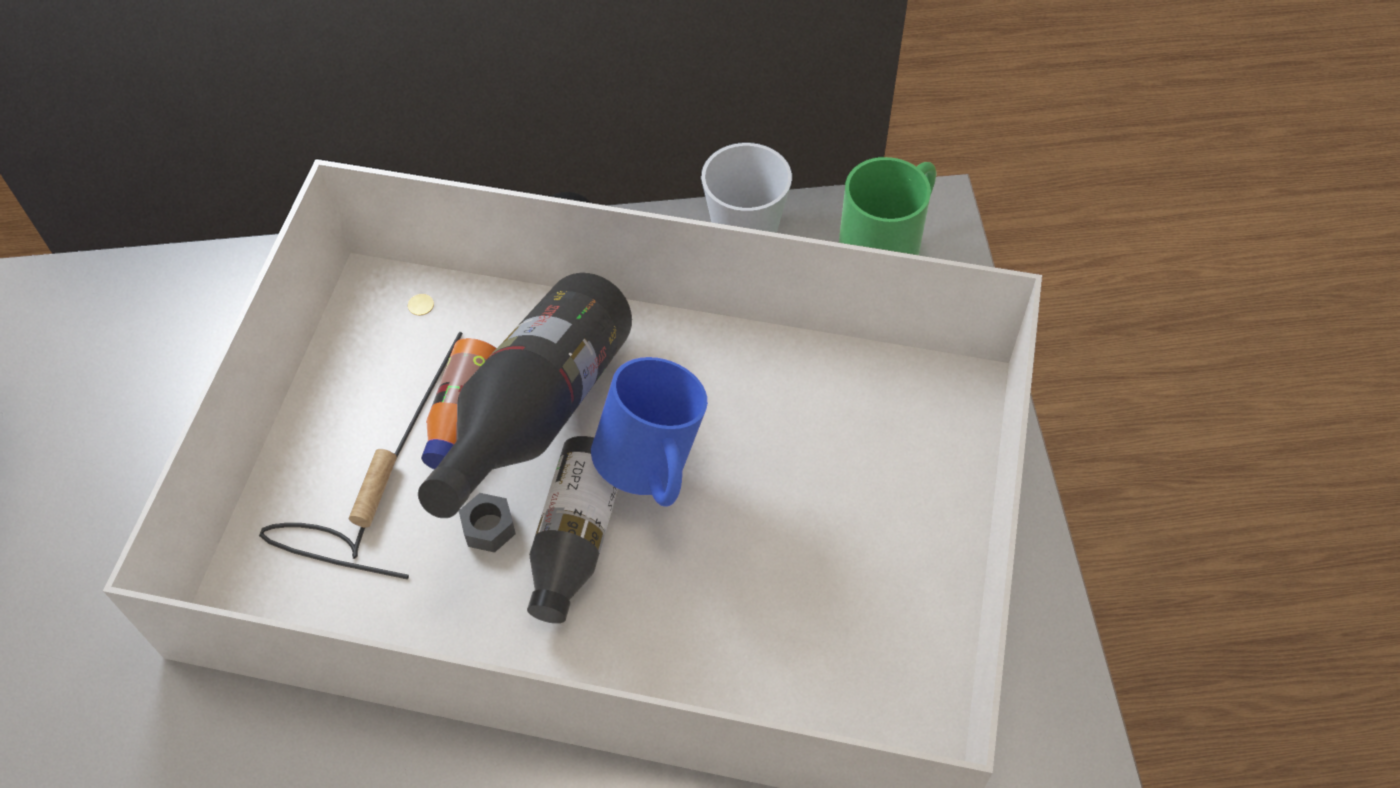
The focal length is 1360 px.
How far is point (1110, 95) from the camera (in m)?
2.227
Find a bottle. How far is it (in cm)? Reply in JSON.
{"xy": [530, 386], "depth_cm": 96.4}
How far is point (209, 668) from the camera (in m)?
1.014
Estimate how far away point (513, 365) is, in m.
0.975
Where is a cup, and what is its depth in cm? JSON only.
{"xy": [746, 186], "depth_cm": 122.1}
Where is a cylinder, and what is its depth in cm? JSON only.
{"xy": [372, 488], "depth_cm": 106.8}
